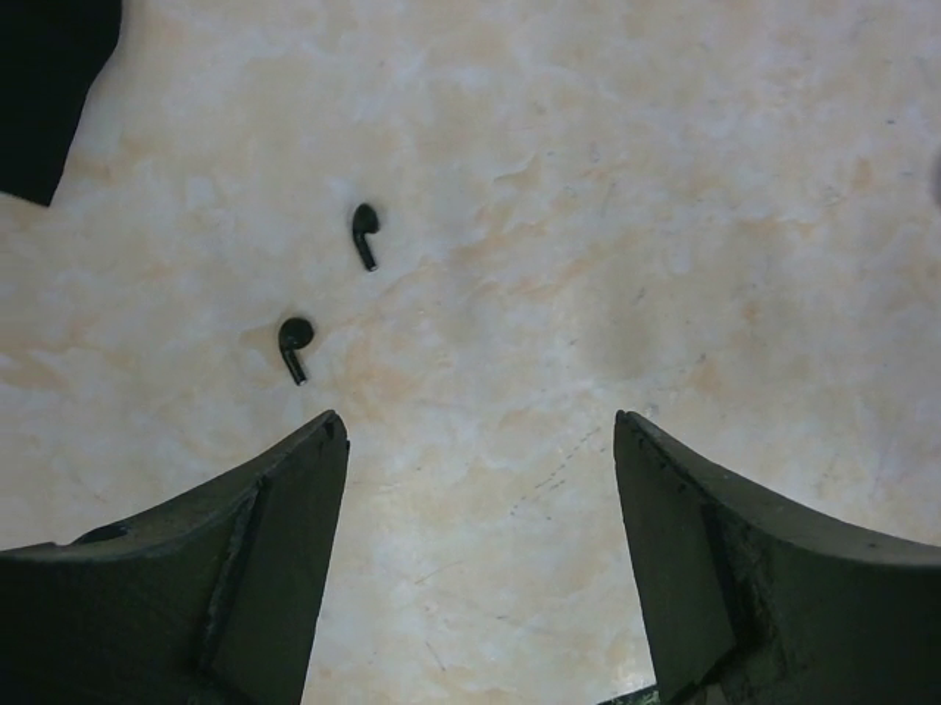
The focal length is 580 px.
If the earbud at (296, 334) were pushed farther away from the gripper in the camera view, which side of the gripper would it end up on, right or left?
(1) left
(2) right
(1)

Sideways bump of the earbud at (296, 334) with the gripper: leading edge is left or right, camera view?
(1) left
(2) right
(1)

